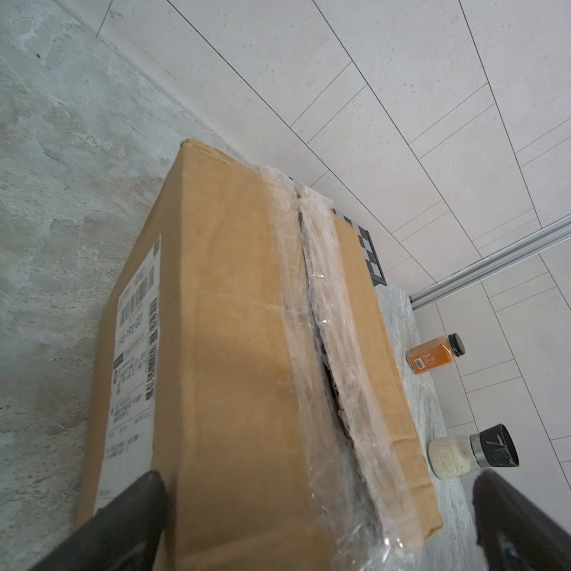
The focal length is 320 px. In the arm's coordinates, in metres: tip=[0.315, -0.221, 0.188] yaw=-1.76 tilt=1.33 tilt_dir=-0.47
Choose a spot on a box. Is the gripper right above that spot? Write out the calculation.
Box: pixel (199, 369)
Going straight down, the gripper lands at: (274, 500)
Gap right in the picture ≈ -0.034 m
Gap up in the picture ≈ 0.031 m
Picture right, in the arm's axes = (cos(yaw), sin(yaw)) = (cos(-1.76), sin(-1.76)) = (-0.188, -0.982)
Picture up, in the arm's axes = (-sin(yaw), cos(yaw)) = (0.982, -0.188)
Move = gap right × picture right + gap up × picture up = -0.034 × (-0.188, -0.982) + 0.031 × (0.982, -0.188) = (0.037, 0.028) m
Goal = tip + move = (0.315, -0.221) + (0.037, 0.028) = (0.352, -0.193) m
Length of the move = √(0.037² + 0.028²) = 0.046 m
Lined up (within 0.02 m)? 0.046 ≥ 0.02, so no
